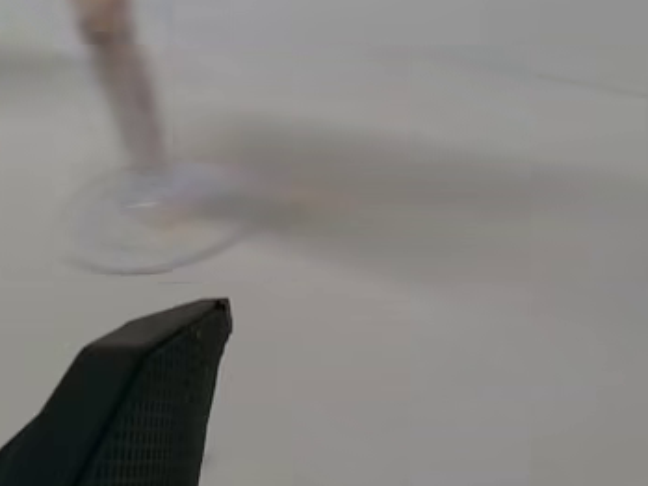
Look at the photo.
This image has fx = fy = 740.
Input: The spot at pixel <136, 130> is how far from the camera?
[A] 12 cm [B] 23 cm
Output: B
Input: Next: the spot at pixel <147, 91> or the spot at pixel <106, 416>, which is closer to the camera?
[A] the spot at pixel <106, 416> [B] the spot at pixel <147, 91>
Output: A
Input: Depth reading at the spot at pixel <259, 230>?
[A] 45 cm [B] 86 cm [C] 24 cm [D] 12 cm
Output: C
